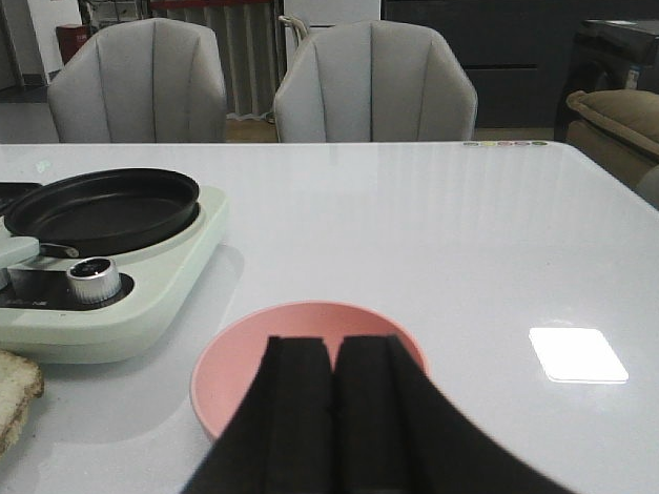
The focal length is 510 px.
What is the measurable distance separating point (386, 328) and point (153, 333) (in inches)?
6.31

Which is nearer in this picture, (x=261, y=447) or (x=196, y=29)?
(x=261, y=447)

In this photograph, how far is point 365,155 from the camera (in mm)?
838

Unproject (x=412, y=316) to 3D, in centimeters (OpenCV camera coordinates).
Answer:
(6.9, 5.8, 42.7)

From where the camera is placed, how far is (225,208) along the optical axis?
0.493m

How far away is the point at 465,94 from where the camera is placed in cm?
121.3

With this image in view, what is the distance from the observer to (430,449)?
0.074m

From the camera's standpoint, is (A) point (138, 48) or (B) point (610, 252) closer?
(B) point (610, 252)

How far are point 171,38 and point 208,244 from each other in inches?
46.25

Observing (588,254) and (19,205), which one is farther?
(588,254)

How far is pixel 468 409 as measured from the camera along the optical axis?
0.335 meters

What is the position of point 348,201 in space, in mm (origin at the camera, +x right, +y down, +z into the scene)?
(24, -59, 659)

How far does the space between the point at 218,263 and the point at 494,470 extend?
463 millimetres

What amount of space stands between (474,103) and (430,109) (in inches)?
4.20

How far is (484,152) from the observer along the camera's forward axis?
2.760 feet

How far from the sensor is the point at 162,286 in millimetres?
367

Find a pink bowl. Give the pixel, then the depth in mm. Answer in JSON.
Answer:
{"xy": [244, 362], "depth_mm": 325}

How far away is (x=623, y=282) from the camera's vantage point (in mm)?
473
